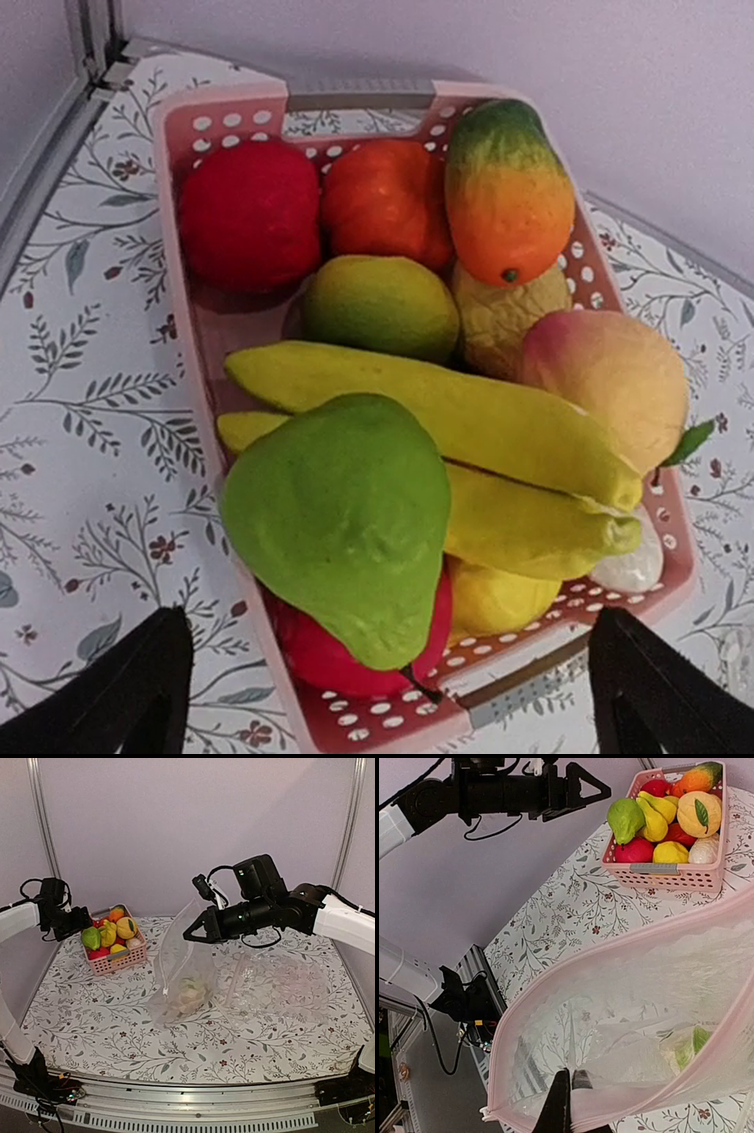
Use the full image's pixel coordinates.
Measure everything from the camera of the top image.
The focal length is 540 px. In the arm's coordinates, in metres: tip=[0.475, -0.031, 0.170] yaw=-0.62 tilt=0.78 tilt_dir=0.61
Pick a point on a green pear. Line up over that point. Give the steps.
Green pear: pixel (339, 509)
Spot straight below the gripper: (335, 603)
Offset right in the image ≈ -0.002 m
Offset up in the image ≈ 0.027 m
Image right, in the arm's axes = (cos(yaw), sin(yaw)) = (cos(-0.62), sin(-0.62)) = (0.814, -0.581)
Image up, in the arm's axes = (-sin(yaw), cos(yaw)) = (0.581, 0.814)
Move = offset right × image right + offset up × image up = -0.002 × (0.814, -0.581) + 0.027 × (0.581, 0.814) = (0.014, 0.023) m
Goal = tip + move = (0.475, -0.031) + (0.014, 0.023) = (0.489, -0.008) m
Length of the move = √(0.014² + 0.023²) = 0.027 m
Lined up before moving (within 0.02 m)? 0.027 ≥ 0.02, so no
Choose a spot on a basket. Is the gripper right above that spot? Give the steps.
Basket: pixel (206, 117)
Spot straight below the gripper: (335, 603)
Offset right in the image ≈ -0.059 m
Offset up in the image ≈ 0.199 m
Image right, in the arm's axes = (cos(yaw), sin(yaw)) = (cos(-0.62), sin(-0.62)) = (0.814, -0.581)
Image up, in the arm's axes = (-sin(yaw), cos(yaw)) = (0.581, 0.814)
Move = offset right × image right + offset up × image up = -0.059 × (0.814, -0.581) + 0.199 × (0.581, 0.814) = (0.068, 0.196) m
Goal = tip + move = (0.475, -0.031) + (0.068, 0.196) = (0.543, 0.165) m
Length of the move = √(0.068² + 0.196²) = 0.207 m
Lined up (within 0.02 m)? 0.207 ≥ 0.02, so no
